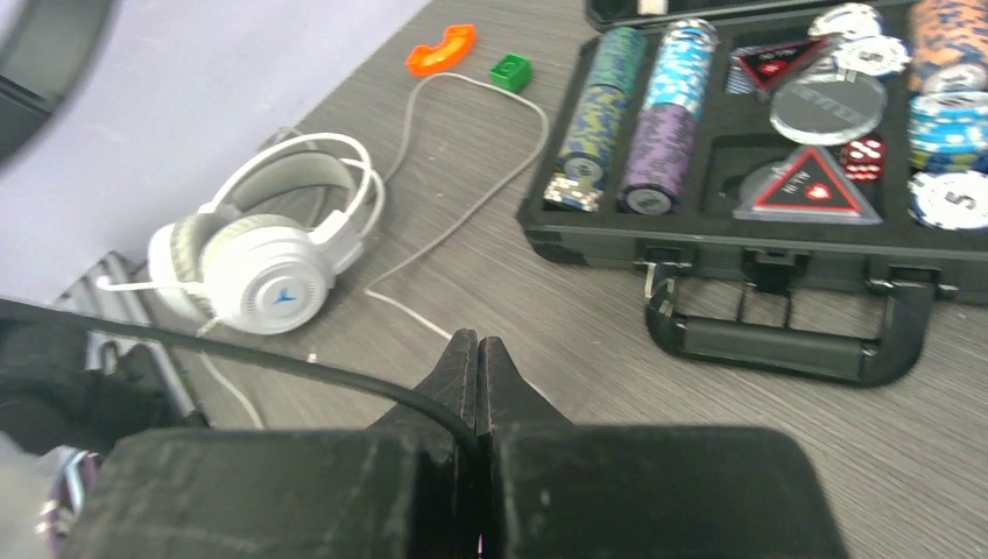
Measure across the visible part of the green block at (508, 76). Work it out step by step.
Physical span ~ 4.2 cm
Endpoints: (498, 87), (527, 58)
Span in pixels = sqrt((527 - 498)**2 + (87 - 58)**2) = 41 px
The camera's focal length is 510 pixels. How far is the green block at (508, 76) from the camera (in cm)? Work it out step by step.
Depth = focal length * physical span / span in pixels = 510 * 4.2 / 41 = 52.2 cm
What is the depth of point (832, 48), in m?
0.33
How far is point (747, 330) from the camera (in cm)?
28.7
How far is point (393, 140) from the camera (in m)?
0.55
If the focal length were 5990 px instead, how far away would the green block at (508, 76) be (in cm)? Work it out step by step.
Depth = focal length * physical span / span in pixels = 5990 * 4.2 / 41 = 613.6 cm
